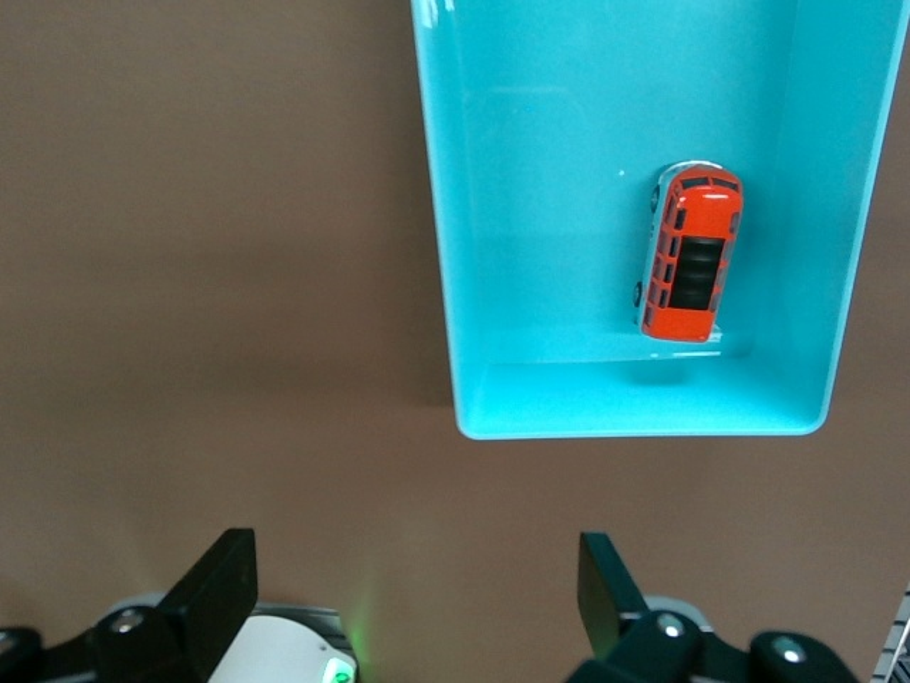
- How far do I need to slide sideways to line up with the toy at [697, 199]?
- That's 17 cm to the right.
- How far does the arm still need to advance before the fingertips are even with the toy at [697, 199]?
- Roughly 20 cm.
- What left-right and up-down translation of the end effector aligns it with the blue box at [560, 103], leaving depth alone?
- Needs 9 cm to the right and 20 cm up to point at the blue box.
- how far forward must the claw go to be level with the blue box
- About 25 cm, forward only.
